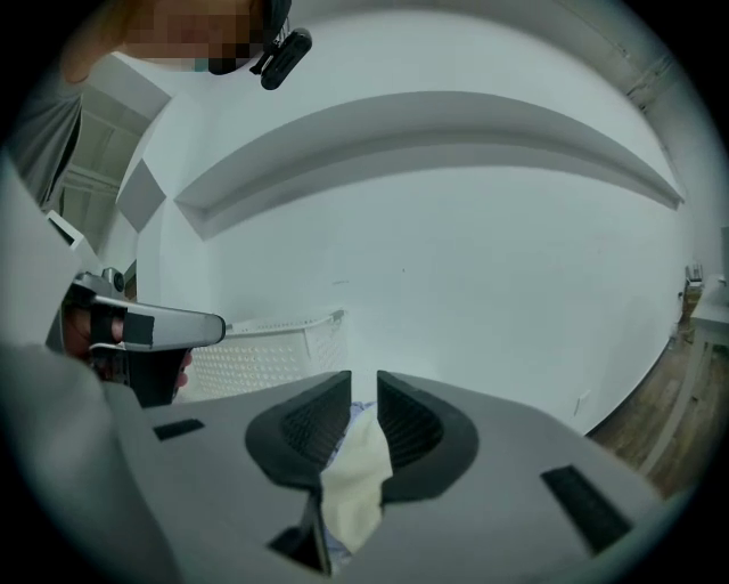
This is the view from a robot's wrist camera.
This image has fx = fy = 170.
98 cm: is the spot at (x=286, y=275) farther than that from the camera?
No.
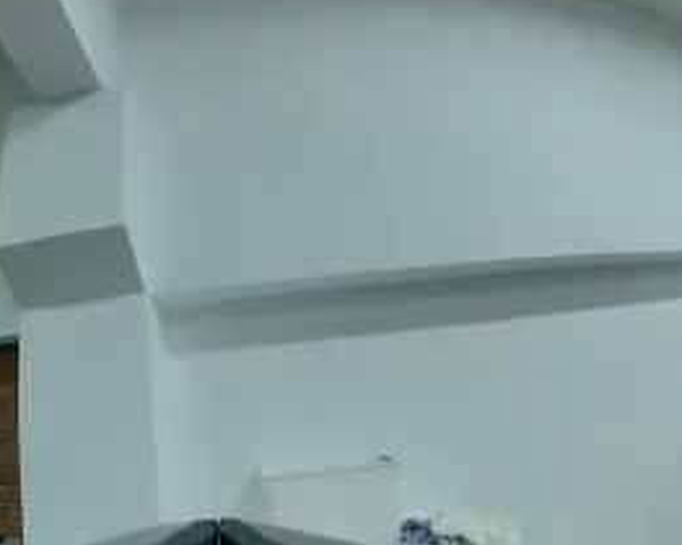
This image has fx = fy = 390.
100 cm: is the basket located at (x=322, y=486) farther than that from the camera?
No.
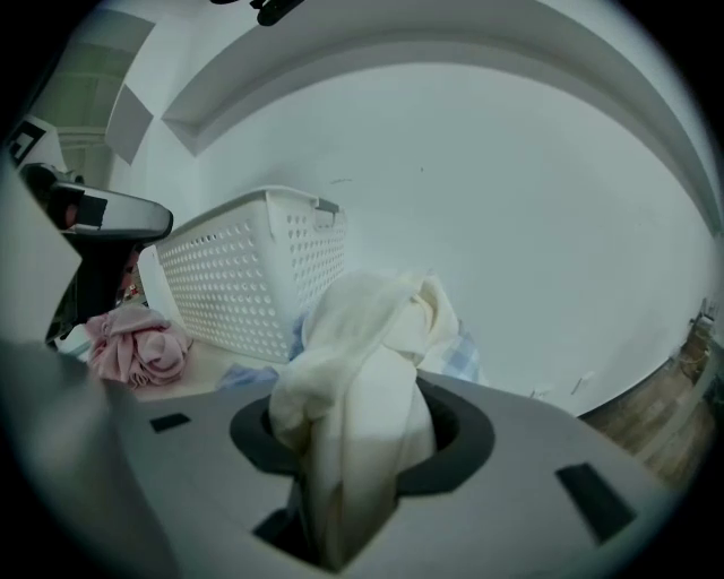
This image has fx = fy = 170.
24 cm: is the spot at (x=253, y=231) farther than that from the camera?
No.
